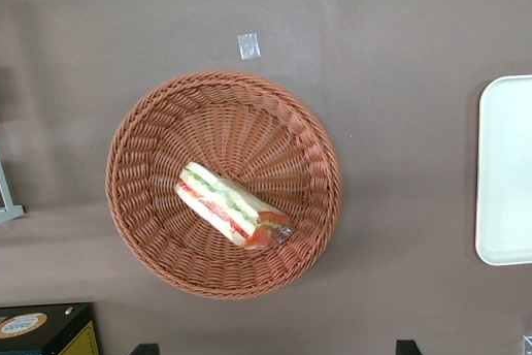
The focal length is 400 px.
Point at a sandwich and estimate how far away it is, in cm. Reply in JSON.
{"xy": [231, 206], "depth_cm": 46.2}
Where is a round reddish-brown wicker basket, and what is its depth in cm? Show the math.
Position in the image: (142, 231)
Edges: (105, 185), (340, 185)
Size in the image = 340 − 105 = 235 px
Actual size ≈ 29.5 cm
Depth = focal length × actual size / size in the image = 400 × 29.5 / 235 = 50.2 cm
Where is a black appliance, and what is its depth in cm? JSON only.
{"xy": [34, 351], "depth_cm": 47.0}
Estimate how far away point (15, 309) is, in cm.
57.3
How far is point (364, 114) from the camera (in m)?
0.537
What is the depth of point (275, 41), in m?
0.515
